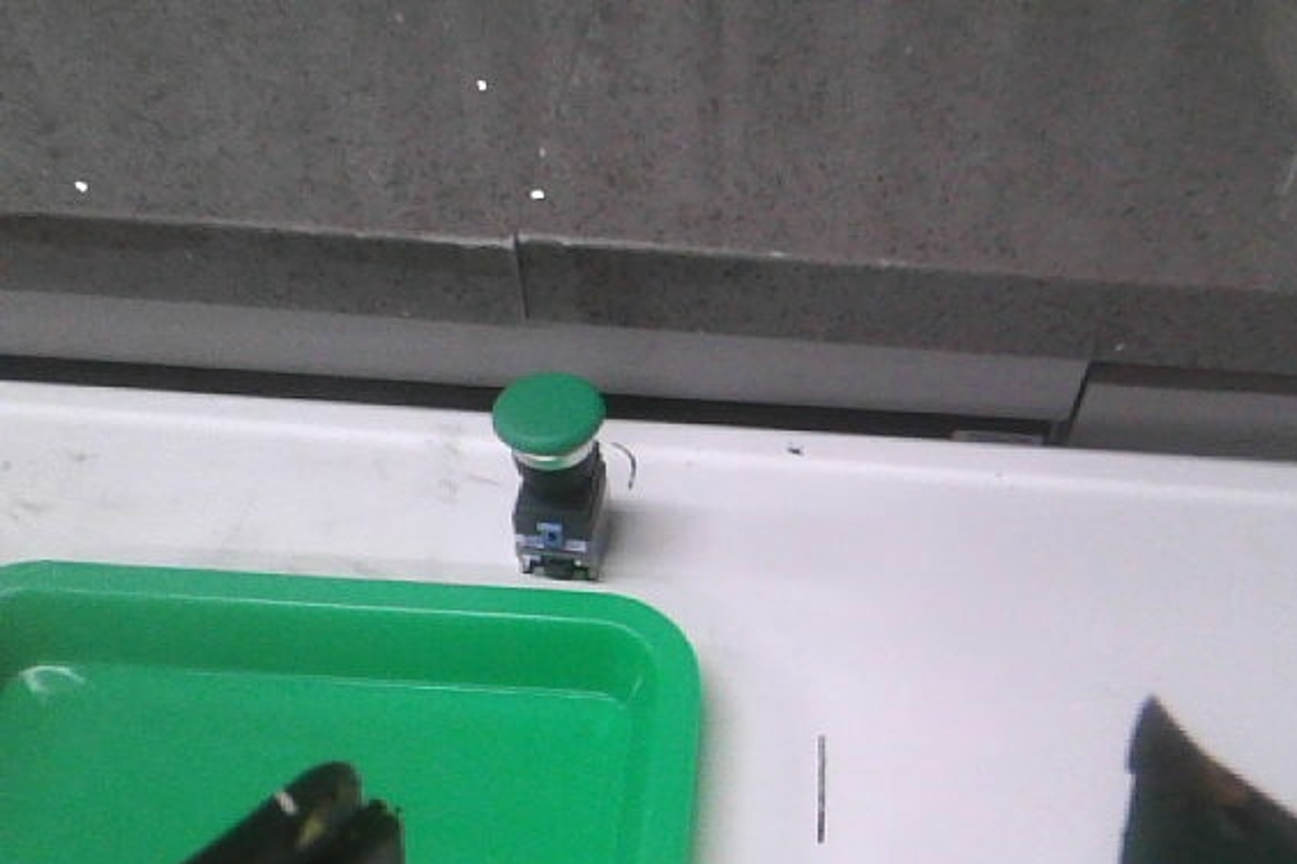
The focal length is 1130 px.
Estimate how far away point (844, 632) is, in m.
0.42
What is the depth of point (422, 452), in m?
0.47
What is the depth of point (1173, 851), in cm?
10.3
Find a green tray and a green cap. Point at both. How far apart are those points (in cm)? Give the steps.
Green tray: at (524, 720), depth ~ 39.0 cm
Green cap: at (549, 413), depth ~ 38.4 cm
Gap in the image plane ~ 10.5 cm
Depth gap = 39.0 - 38.4 = 0.6 cm
Distance = sqrt(gap in the image plane**2 + depth gap**2) = sqrt(10.5**2 + 0.6**2) = 10.5 cm
